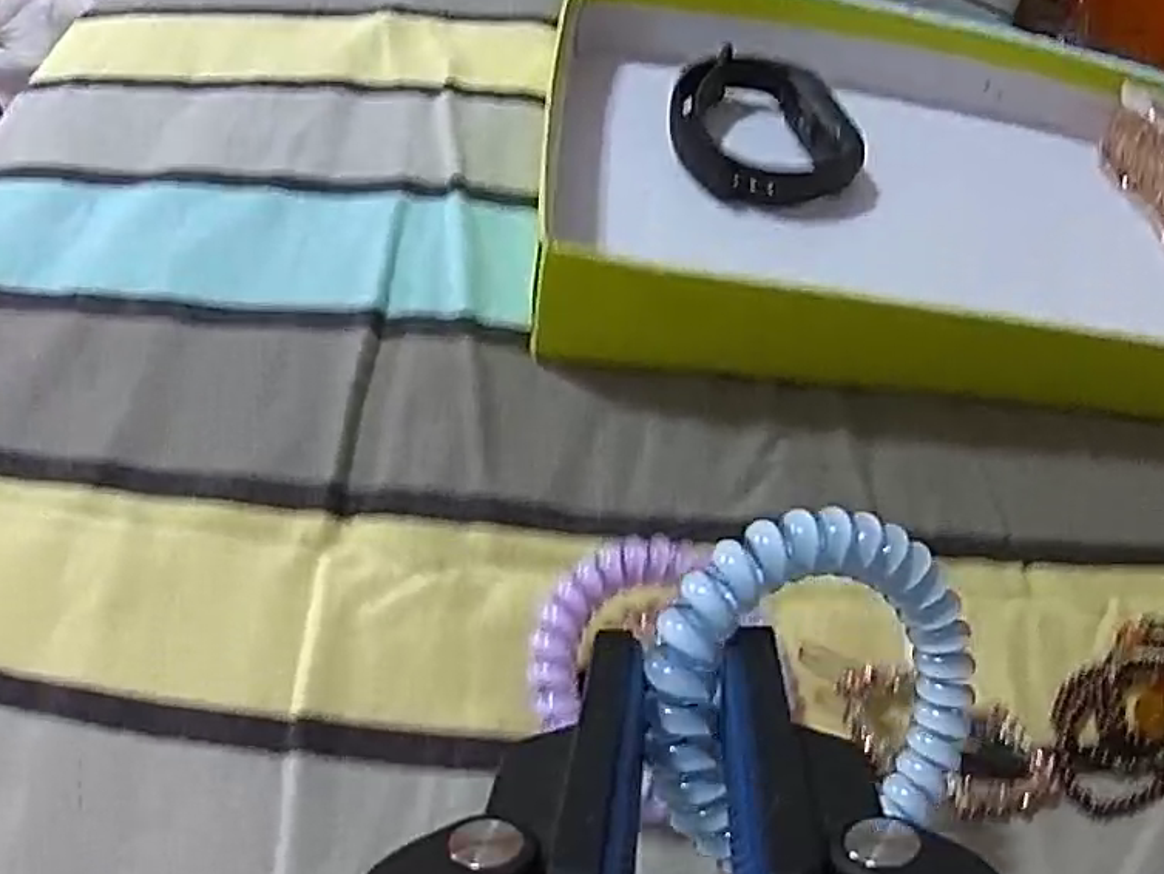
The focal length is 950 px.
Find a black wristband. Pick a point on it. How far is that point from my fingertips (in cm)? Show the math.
Where the fingertips would meet: at (676, 660), depth ≈ 13.1 cm
Black wristband: at (798, 91), depth ≈ 28.7 cm
Forward = object depth - fingertip depth = 28.7 - 13.1 = 15.6 cm
Right of the fingertips ≈ 3.8 cm
Down from the fingertips ≈ -13.6 cm
Distance = sqrt(forward^2 + right^2 + down^2) = sqrt(15.6^2 + 3.8^2 + (-13.6)^2) = 21.0 cm
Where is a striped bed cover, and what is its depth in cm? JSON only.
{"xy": [190, 496], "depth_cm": 18.3}
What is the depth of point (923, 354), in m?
0.224
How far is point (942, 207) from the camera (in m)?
0.290
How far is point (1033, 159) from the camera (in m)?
0.323
